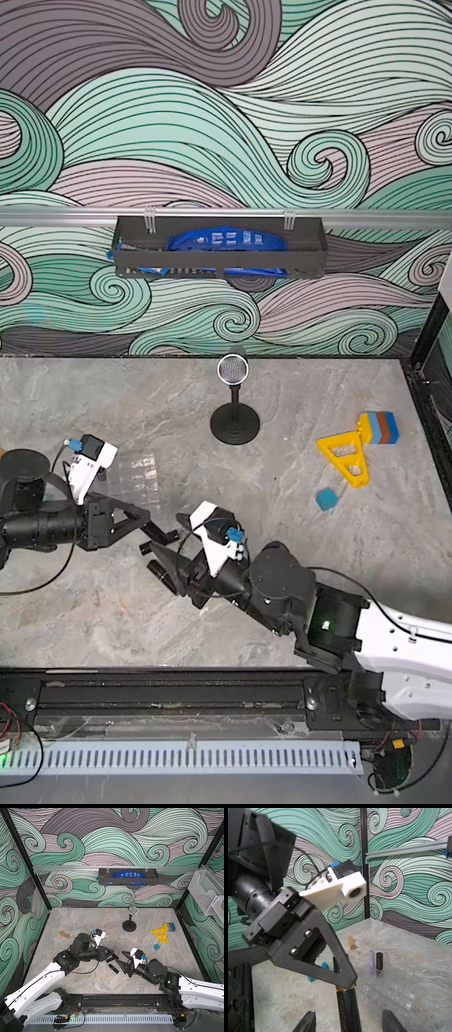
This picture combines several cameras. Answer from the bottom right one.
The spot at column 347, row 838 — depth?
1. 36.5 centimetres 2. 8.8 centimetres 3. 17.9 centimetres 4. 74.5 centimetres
4.
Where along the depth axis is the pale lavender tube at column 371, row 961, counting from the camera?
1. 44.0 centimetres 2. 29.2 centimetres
1.
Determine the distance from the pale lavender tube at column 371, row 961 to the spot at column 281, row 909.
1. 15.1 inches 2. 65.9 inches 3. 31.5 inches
1.
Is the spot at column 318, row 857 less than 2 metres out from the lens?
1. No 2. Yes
2.
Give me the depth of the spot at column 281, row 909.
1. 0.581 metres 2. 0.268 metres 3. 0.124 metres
3.
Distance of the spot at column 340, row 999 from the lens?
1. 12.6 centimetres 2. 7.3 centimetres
1.
